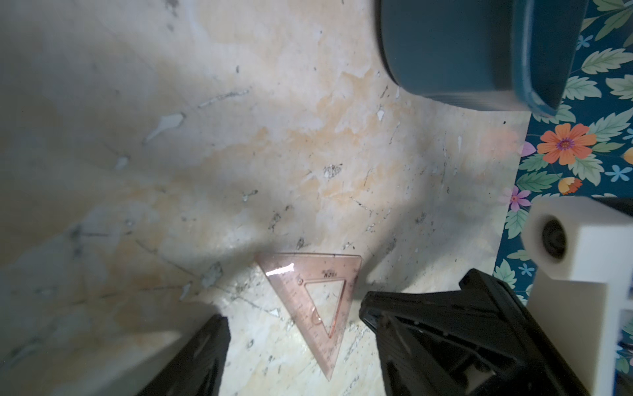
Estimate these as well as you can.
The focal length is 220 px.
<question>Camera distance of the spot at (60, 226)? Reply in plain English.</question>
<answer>Estimated at 6.1 centimetres.</answer>
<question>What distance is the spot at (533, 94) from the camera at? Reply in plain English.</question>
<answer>That's 10.3 centimetres.</answer>
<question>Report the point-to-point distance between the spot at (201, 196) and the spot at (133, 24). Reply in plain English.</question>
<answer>Best guess: 5.1 centimetres.</answer>
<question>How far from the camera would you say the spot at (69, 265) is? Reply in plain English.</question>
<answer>That's 6.4 centimetres.</answer>
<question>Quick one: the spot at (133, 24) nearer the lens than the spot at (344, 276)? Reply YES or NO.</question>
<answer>YES</answer>
